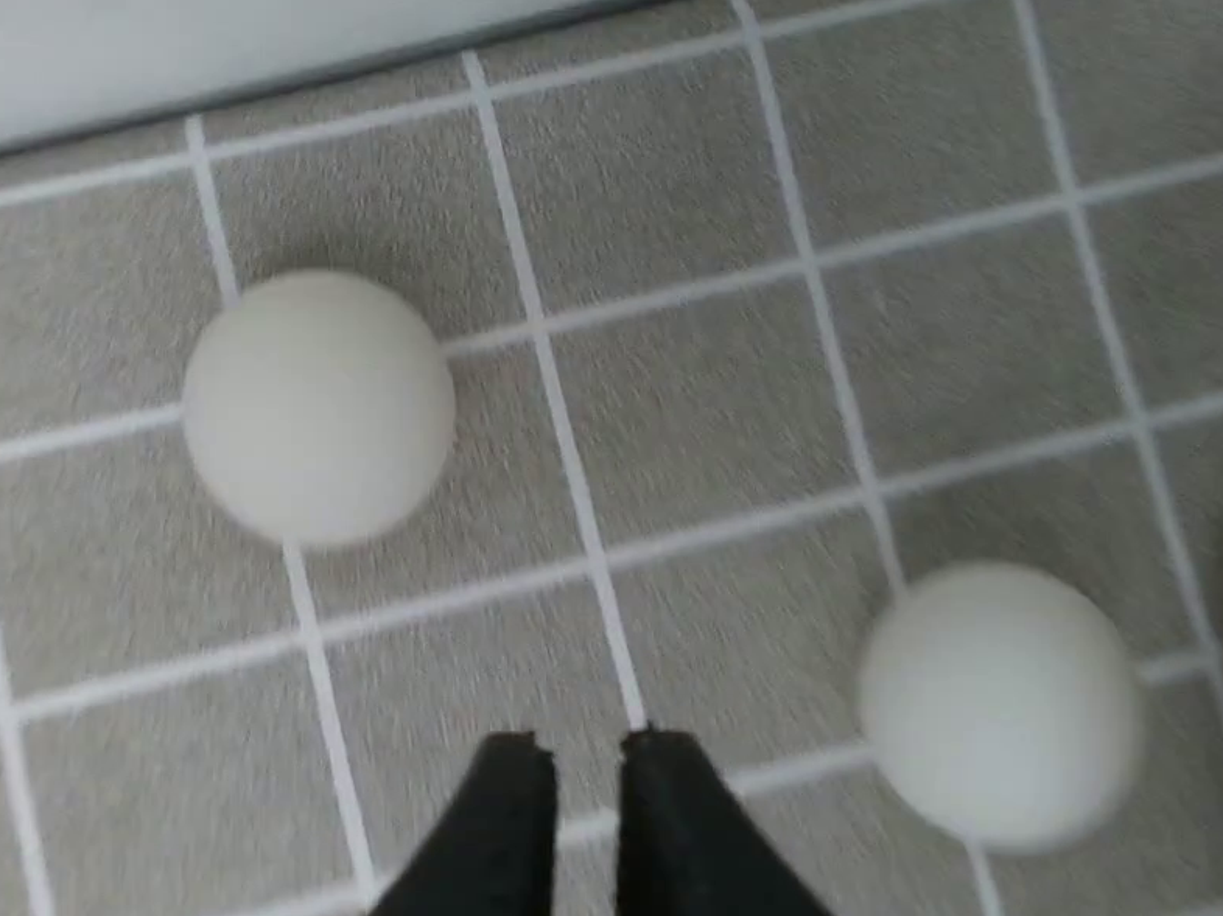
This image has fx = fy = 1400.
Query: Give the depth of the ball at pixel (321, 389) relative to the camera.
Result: Around 8.1 in
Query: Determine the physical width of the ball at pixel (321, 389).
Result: Around 1.6 in
